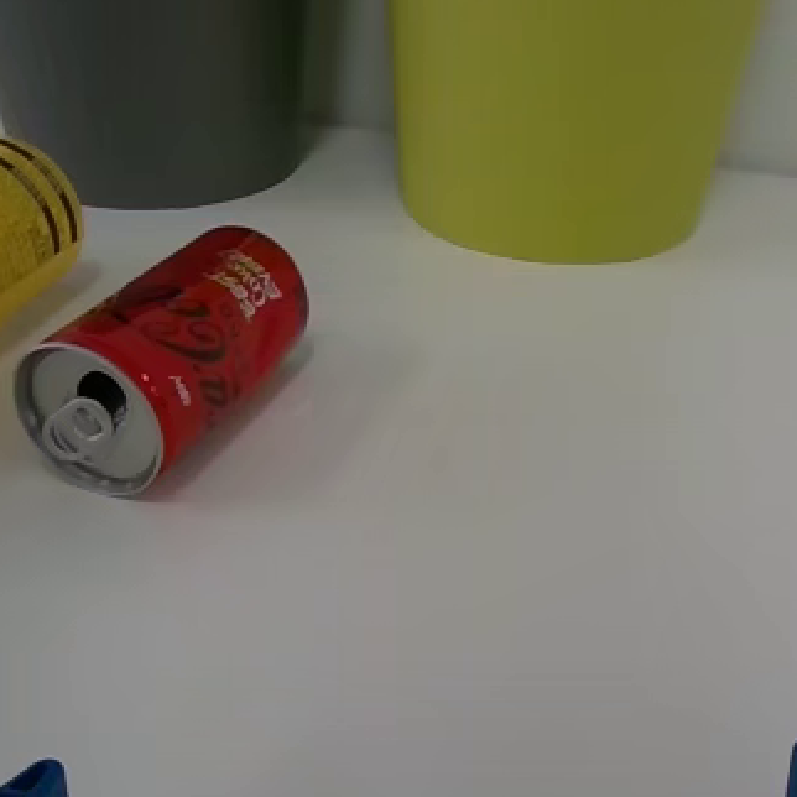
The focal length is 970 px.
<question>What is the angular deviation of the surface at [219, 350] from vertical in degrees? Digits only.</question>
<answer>25</answer>
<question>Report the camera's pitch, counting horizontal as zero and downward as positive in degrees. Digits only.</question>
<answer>32</answer>
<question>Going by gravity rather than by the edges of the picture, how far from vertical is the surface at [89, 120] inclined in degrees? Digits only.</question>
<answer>8</answer>
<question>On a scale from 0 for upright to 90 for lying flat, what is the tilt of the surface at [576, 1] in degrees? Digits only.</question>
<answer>10</answer>
